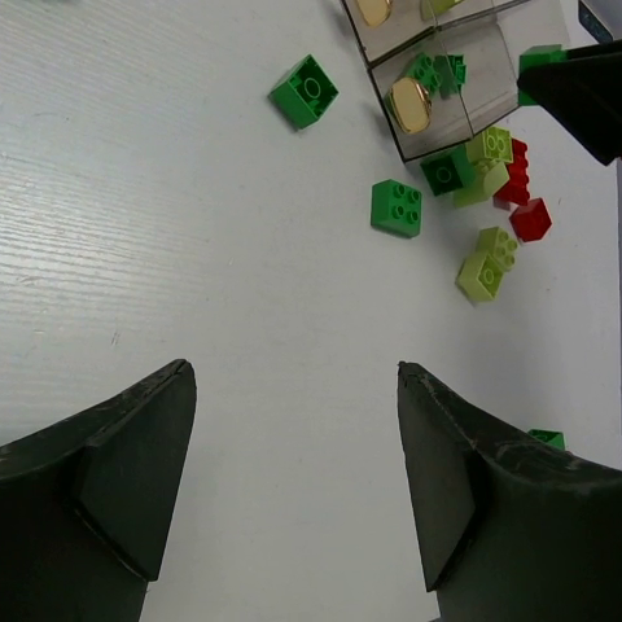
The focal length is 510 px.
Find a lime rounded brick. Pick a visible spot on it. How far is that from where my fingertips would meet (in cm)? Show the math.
Where the fingertips would meet: pixel (294, 373), depth ≈ 14.9 cm
Lime rounded brick: pixel (480, 277), depth ≈ 44.6 cm
Forward = object depth - fingertip depth = 44.6 - 14.9 = 29.7 cm
Right of the fingertips ≈ 15.2 cm
Down from the fingertips ≈ -5.0 cm
Distance = √(forward² + right² + down²) = √(29.7² + 15.2² + (-5.0)²) = 33.7 cm
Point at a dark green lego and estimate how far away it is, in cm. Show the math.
Location: (447, 171)
Opposite edges: (427, 179), (469, 163)
Apparent span = √((469 - 427)² + (179 - 163)²) = 45 px
True span ≈ 3.6 cm
Depth = focal length · true span / apparent span = 510 · 3.6 / 45 = 40.8 cm
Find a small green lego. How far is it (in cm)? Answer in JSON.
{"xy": [303, 96], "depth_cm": 33.0}
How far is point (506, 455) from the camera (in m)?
0.079
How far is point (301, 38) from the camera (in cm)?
35.6
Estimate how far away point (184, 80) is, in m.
0.299
